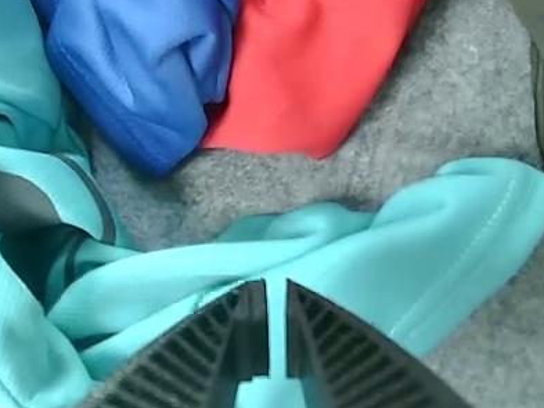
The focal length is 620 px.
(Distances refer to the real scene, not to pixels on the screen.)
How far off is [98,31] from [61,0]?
1.03 inches

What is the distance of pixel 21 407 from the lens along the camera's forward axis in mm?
164

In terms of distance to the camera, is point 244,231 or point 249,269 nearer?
point 249,269

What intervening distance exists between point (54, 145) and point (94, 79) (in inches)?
1.33

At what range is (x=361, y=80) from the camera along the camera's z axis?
18.6 cm

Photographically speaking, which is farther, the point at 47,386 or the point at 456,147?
the point at 456,147

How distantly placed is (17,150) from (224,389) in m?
0.107

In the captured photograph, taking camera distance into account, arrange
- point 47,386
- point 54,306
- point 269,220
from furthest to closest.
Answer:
point 269,220, point 54,306, point 47,386

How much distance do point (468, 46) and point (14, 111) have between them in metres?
0.149

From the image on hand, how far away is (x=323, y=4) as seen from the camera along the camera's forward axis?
17.2cm

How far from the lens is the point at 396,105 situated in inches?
8.38

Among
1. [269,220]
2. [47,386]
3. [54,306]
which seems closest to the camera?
[47,386]

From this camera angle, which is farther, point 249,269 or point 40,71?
point 40,71

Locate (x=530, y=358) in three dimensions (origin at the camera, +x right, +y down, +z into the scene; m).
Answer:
(0.082, 0.049, 0.196)

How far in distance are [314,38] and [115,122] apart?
0.234 ft

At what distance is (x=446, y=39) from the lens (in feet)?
0.695

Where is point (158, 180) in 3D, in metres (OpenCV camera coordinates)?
(-0.041, -0.009, 0.228)

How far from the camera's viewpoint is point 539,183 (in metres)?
0.174

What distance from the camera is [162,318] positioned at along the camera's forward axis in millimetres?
185

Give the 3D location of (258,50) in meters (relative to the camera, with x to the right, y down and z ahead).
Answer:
(-0.004, -0.044, 0.177)

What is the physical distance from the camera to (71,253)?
0.634ft

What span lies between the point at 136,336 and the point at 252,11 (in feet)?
0.324

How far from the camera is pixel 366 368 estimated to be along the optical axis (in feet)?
0.333
